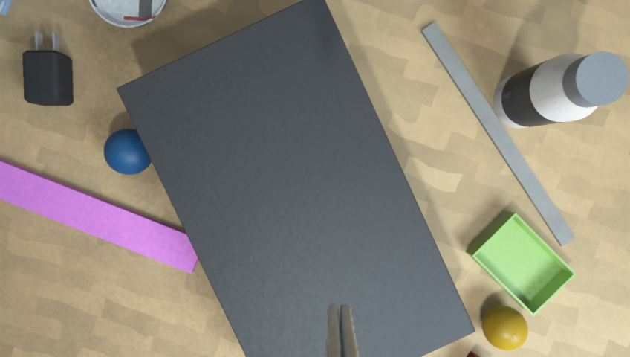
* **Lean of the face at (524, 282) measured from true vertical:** 90 degrees
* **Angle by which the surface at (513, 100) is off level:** 90 degrees
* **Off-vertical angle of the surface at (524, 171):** 90 degrees
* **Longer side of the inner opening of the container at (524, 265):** 6.4 centimetres
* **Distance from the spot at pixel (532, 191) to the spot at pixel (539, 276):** 6.9 centimetres
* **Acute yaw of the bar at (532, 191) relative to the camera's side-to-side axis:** 56 degrees
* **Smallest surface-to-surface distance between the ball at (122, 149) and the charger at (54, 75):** 4.4 centimetres
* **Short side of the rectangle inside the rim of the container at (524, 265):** 4.3 centimetres
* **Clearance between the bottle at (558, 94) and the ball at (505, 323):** 13.8 centimetres
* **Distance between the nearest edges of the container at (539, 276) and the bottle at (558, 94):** 6.5 centimetres
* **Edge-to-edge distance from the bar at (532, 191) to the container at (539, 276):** 1.0 centimetres
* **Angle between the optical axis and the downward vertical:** 3 degrees
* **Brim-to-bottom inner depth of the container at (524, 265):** 1.4 centimetres
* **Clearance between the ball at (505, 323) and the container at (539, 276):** 0.5 centimetres
